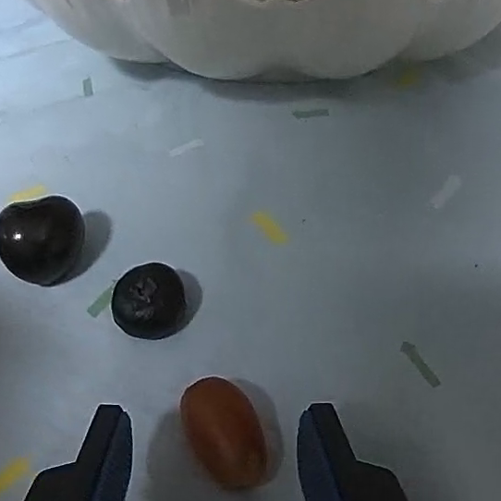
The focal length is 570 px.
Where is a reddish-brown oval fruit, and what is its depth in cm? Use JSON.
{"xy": [224, 432], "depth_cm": 12.8}
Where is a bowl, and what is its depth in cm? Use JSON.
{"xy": [290, 2], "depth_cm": 16.2}
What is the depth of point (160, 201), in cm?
19.4
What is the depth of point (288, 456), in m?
0.133
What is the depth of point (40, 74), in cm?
25.8
